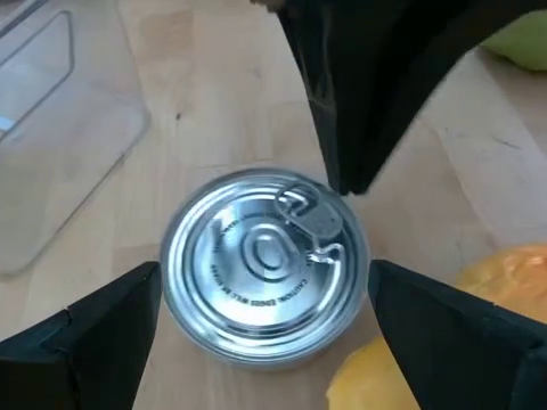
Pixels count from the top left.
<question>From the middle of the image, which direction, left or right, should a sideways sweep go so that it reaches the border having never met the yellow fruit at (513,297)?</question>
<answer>left</answer>
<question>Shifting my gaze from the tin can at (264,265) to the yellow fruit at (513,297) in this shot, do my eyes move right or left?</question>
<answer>right</answer>
